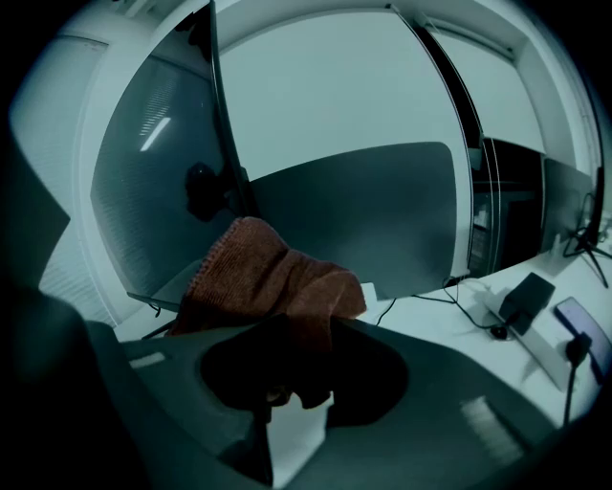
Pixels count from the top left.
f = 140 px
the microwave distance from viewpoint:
no microwave visible
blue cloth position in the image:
can't see any blue cloth
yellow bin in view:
no
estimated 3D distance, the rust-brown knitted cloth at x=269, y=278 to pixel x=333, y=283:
4 centimeters
